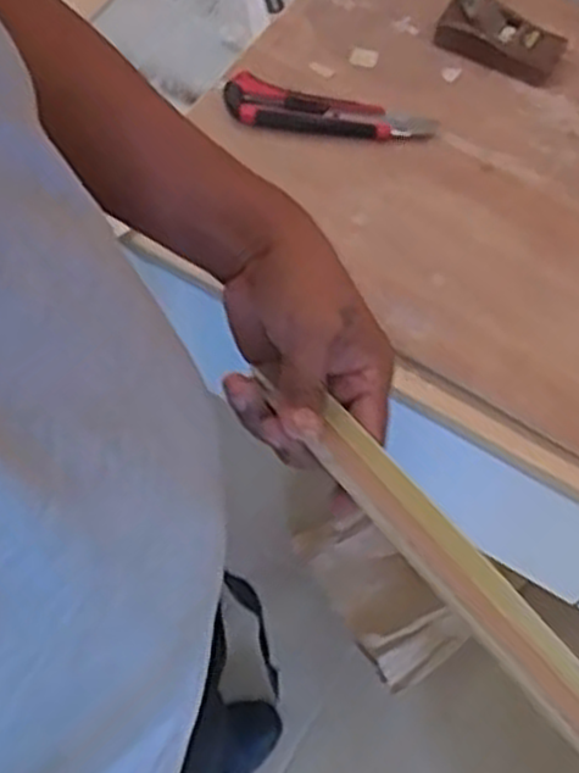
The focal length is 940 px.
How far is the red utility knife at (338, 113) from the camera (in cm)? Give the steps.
Edges: (224, 85), (429, 138)
Physical size across the view ~ 17.3 cm
Apparent size = sqrt((429 - 224)**2 + (138 - 85)**2) = 212 px
Distance = focal length * physical size / apparent size = 940 * 17.3 / 212 = 76.7 cm
